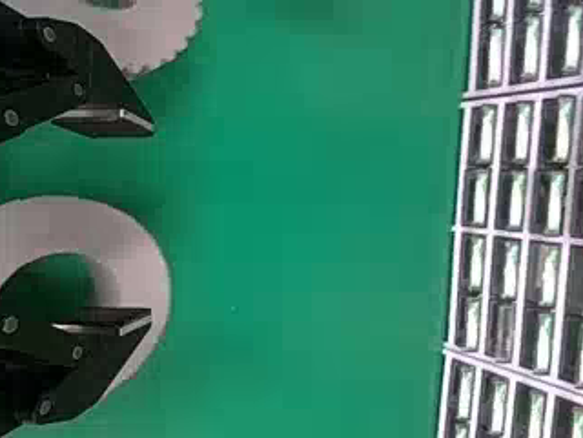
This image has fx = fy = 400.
Question: depth of pixel x=296, y=19
Round it. Reply in plain English.
Answer: The depth is 0.32 m.

Question: Pixel x=347, y=250 and pixel x=288, y=103: distance? Round it. Reply in plain English.
Answer: I'd say 0.15 m.

Question: Pixel x=434, y=181 — depth? Round it. Reply in plain English.
Answer: The camera is 0.47 m from pixel x=434, y=181.

